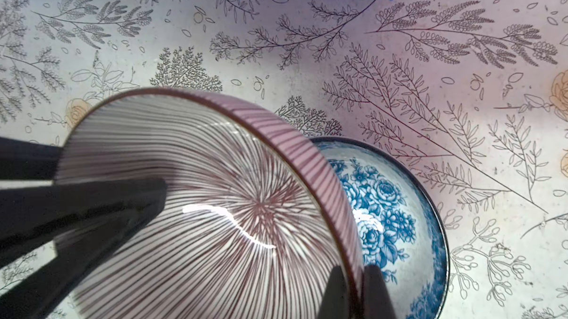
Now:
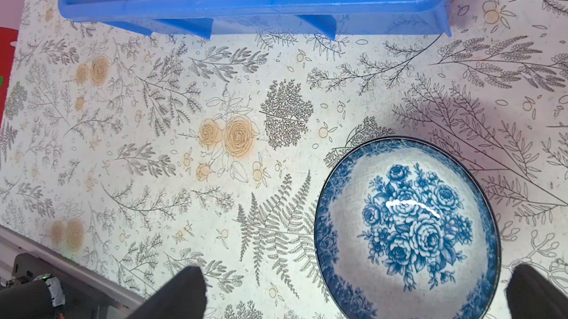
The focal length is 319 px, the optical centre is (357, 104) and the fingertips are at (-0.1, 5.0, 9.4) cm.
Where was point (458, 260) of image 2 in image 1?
[400, 258]
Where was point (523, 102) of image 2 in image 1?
[471, 80]
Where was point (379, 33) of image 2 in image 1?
out of view
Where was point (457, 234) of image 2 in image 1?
[399, 230]
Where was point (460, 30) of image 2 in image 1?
out of view
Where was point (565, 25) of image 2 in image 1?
out of view
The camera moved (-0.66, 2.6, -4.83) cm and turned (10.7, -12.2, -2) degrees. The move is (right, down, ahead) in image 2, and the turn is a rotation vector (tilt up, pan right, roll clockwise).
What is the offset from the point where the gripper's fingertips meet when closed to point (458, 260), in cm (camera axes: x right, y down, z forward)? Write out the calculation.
In image 1: (400, 258)
Lens distortion: small
Without the rotation = (400, 258) rotated by (-10.7, 12.2, 2) degrees = (475, 355)
Disparity in y = 355 − 260 = 95 px
Pixels from centre = 355 − 104 = 251 px
Depth = (focal length × move down − pixels from centre × move ahead) / disparity = (319 × 2.6 − 251 × (-4.83)) / 95 = (829.4 − (-1212.33)) / 95 = 2041.73 / 95 = 21.5 cm
Right of the camera ≈ 6.8 cm
Down from the camera ≈ 9.9 cm
Offset = (right, down, depth) − fingertips = (6.8, 9.9, 21.5) − (-0.1, 5.0, 9.4) = (6.9, 4.9, 12.1) cm
Between the fingers? no
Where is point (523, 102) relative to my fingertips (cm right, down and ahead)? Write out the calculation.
In image 1: (471, 80)
Lens distortion: small
Without the rotation = (471, 80) rotated by (-10.7, 12.2, 2) degrees = (556, 146)
Disparity in y = 146 − 102 = 44 px
Pixels from centre = 146 − 104 = 42 px
Depth = (focal length × move down − pixels from centre × move ahead) / disparity = (319 × 2.6 − 42 × (-4.83)) / 44 = (829.4 − (-202.86)) / 44 = 1032.26 / 44 = 23.5 cm
Right of the camera = (x − centre x) × depth / focal length = (523 − 357) × 23.5 / 319 = 12.2 cm
Down from the camera = (y − centre y) × depth / focal length = (102 − 104) × 23.5 / 319 = -0.1 cm
Offset = (right, down, depth) − fingertips = (12.2, -0.1, 23.5) − (-0.1, 5.0, 9.4) = (12.3, -5.1, 14.1) cm
Between the fingers? no
